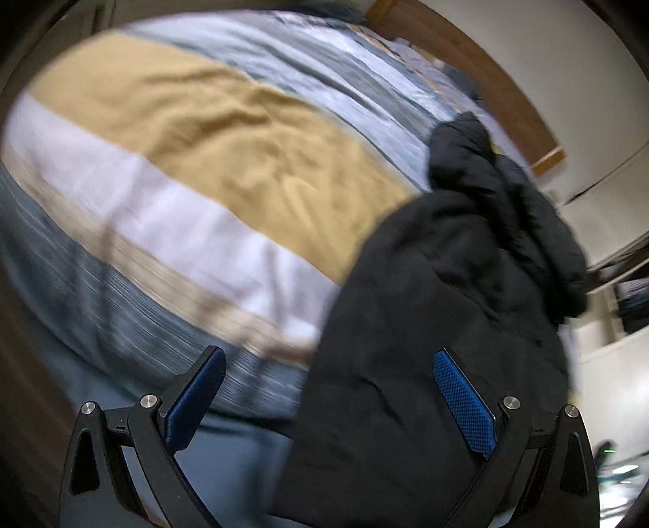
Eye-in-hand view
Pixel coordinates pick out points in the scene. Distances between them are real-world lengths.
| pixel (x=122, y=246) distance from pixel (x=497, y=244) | 360 mm |
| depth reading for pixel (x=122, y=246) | 107 mm |
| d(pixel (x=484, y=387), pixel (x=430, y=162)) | 308 mm |
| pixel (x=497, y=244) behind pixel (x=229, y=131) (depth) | 84 mm |
